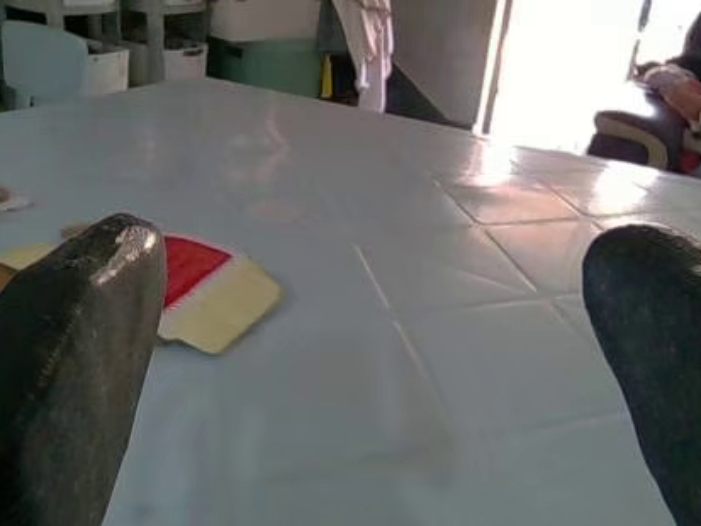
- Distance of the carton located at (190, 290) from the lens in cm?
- 38.1 cm.
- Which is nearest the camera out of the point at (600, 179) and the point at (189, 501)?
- The point at (189, 501).
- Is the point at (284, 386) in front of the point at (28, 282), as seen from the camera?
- No.
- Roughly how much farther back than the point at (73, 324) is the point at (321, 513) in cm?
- 20.4 cm.
